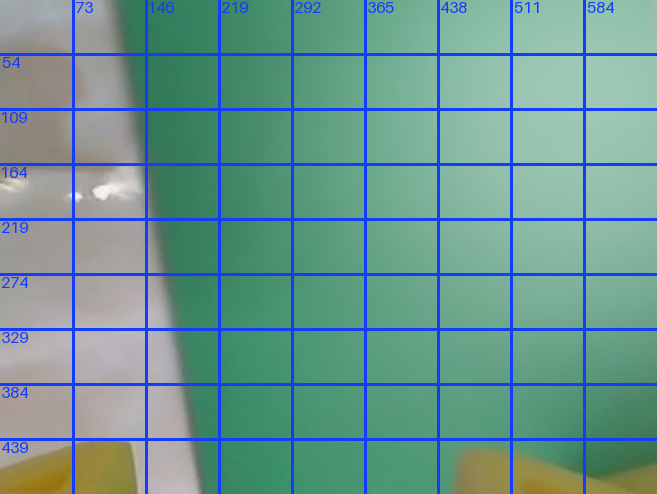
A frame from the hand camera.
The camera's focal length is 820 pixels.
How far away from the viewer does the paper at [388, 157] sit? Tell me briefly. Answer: The depth of the paper at [388, 157] is 150 millimeters.
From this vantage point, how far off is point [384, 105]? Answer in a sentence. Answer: The distance between the camera and point [384, 105] comes out to 148 millimeters.
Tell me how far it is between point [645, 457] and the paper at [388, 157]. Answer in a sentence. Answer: The paper at [388, 157] lies at a distance from point [645, 457] of about 72 millimeters.
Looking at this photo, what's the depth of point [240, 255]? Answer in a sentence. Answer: The estimated depth of point [240, 255] from the camera is 156 millimeters.
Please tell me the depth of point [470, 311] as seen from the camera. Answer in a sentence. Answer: In this image, the depth of point [470, 311] is roughly 154 millimeters.
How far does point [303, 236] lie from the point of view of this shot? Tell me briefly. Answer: Measured from the camera, point [303, 236] is 154 millimeters away.
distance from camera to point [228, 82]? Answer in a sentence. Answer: The estimated depth of point [228, 82] from the camera is 150 millimeters.
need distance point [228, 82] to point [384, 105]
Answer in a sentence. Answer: Measured point to point, point [228, 82] and point [384, 105] are 29 millimeters apart.
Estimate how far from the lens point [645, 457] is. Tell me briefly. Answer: The distance from the camera to point [645, 457] is 154 millimeters.
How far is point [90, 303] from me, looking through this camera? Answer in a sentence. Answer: As far as I can tell, point [90, 303] is 154 millimeters from the camera.
